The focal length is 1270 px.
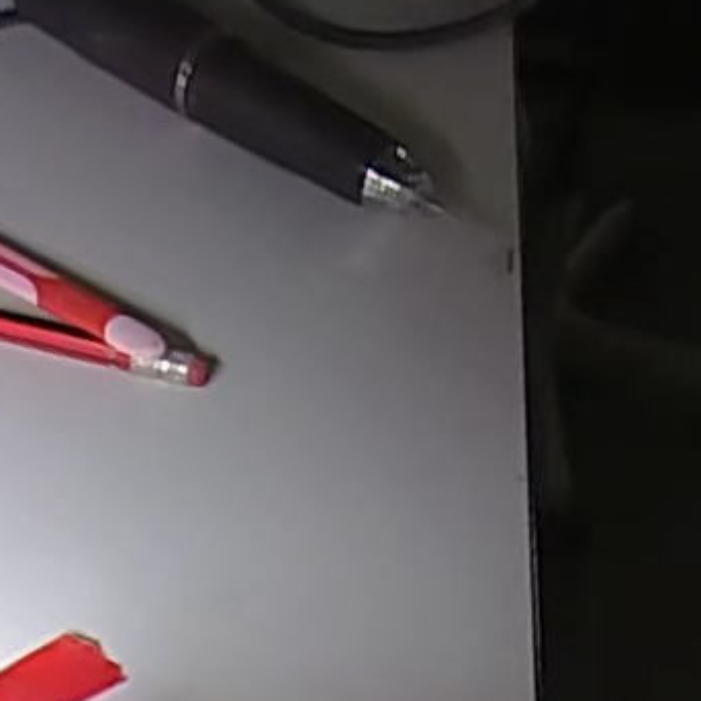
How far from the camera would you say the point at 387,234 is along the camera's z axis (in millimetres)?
343

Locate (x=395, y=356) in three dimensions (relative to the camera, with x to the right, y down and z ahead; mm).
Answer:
(11, 2, 316)

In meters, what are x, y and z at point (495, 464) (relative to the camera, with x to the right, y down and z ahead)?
(0.033, 0.026, 0.290)

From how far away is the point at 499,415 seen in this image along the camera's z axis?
0.300 meters

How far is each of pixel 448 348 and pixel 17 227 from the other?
0.395 ft

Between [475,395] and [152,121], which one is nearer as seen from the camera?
[475,395]

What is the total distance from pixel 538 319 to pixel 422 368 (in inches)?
46.66

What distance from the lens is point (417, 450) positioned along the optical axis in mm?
294

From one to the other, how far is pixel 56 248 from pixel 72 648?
125 mm

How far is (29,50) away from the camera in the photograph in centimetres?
39.1

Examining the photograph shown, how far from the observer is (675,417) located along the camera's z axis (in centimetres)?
156.1

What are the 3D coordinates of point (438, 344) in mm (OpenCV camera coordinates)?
(22, -1, 320)

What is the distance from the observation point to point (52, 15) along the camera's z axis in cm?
39.2

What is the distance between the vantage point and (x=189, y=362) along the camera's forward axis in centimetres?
29.7

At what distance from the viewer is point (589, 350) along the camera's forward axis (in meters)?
1.515

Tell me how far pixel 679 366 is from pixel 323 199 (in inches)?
50.74

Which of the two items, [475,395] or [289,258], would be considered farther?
[289,258]

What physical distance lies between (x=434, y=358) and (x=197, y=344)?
0.059 m

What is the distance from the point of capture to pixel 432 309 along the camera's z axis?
0.329 m
